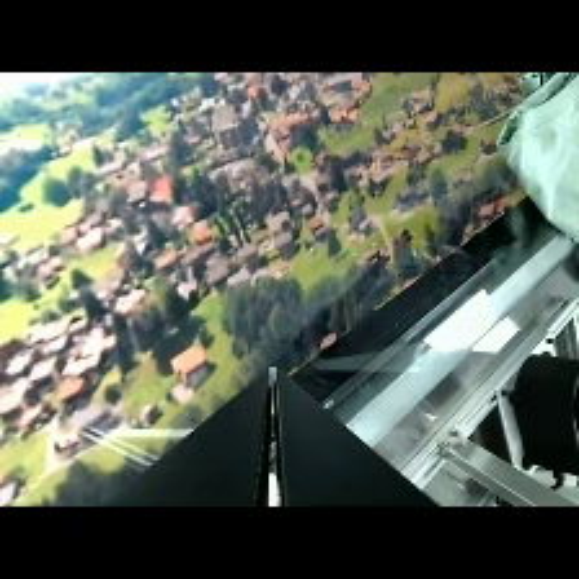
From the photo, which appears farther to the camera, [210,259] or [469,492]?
[469,492]

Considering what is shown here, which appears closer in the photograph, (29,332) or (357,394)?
(29,332)

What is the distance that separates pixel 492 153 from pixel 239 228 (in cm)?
39.4

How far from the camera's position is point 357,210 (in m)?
0.593

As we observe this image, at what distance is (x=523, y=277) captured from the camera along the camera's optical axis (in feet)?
2.599

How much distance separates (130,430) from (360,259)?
10.96 inches

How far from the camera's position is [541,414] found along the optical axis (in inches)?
28.63

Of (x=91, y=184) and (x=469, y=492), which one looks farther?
(x=469, y=492)

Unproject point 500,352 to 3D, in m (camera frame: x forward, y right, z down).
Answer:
(0.766, 0.284, 0.066)

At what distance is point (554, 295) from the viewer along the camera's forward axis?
33.65 inches

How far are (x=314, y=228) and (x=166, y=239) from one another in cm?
15.6

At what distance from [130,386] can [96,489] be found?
352mm

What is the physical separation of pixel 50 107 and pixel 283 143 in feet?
0.657

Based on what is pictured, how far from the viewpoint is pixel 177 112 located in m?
0.446

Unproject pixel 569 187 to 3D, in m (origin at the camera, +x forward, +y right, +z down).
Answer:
(0.831, 0.402, -0.150)

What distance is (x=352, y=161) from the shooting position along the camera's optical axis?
58.0 cm

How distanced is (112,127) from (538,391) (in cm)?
57.1

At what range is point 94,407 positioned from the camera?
42.5cm

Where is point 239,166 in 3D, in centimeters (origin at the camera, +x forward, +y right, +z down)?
(48.9, -2.4, -10.5)

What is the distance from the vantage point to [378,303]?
0.625m

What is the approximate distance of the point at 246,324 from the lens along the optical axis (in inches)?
20.17
